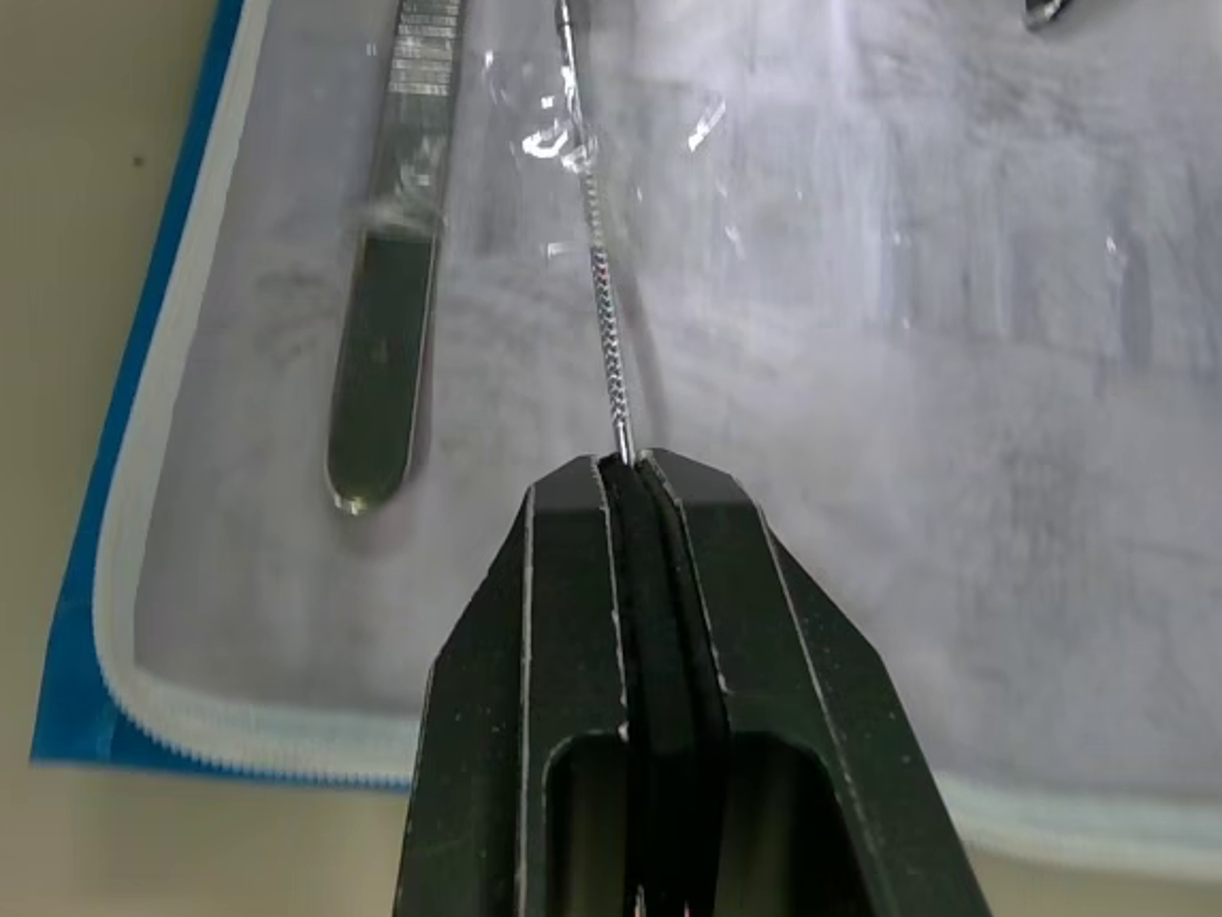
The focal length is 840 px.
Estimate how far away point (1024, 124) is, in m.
0.127
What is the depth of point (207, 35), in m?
0.121
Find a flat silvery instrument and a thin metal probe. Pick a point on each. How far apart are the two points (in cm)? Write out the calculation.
Flat silvery instrument: pixel (393, 327), depth: about 11.3 cm
Thin metal probe: pixel (598, 261), depth: about 11.7 cm
Difference across the image: about 3.0 cm
Depth difference = 11.7 - 11.3 = 0.4 cm
Distance = sqrt(difference across the image^2 + depth difference^2) = sqrt(3.0^2 + 0.4^2) = 3.0 cm
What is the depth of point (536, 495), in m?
0.089
